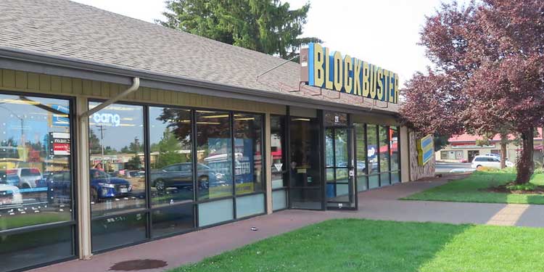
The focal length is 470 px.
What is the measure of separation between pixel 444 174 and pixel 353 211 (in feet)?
54.9

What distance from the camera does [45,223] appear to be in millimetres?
7055

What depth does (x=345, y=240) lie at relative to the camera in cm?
827

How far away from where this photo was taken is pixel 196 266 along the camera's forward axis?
6664 millimetres

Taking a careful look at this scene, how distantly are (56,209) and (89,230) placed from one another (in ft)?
2.10

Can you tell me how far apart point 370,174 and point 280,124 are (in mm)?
6960

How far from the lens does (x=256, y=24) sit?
3266 cm

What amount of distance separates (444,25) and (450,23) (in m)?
0.27

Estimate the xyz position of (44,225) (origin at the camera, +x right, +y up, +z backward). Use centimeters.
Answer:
(-340, -135, -702)

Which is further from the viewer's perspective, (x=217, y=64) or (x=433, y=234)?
(x=217, y=64)

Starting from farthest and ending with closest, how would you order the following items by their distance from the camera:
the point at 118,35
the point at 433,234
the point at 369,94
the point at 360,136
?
1. the point at 360,136
2. the point at 369,94
3. the point at 118,35
4. the point at 433,234

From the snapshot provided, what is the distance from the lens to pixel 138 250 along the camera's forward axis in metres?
8.03

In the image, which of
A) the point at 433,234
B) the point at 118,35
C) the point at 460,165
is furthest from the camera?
the point at 460,165

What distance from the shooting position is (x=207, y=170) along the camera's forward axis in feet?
33.8

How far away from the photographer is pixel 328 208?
12.4m

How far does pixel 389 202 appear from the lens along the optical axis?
14.0 m

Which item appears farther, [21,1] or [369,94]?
[369,94]

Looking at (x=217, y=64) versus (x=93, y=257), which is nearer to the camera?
(x=93, y=257)

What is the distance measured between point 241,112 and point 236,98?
187cm

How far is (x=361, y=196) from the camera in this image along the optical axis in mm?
15953

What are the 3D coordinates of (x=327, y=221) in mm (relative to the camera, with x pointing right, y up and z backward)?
(1227, -1893, -10375)

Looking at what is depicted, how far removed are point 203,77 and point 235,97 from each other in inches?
28.7

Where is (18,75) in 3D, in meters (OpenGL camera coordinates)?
(-3.66, 0.87, -6.78)
